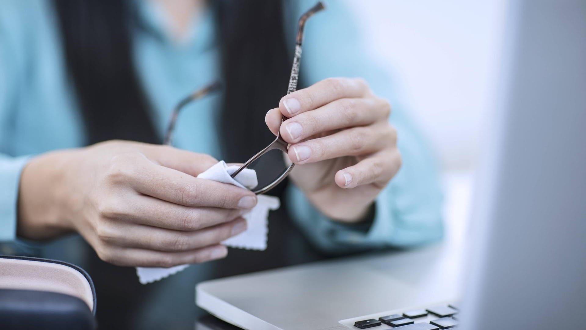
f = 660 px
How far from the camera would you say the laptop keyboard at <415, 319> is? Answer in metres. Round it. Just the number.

0.42

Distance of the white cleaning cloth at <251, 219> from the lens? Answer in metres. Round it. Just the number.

0.48

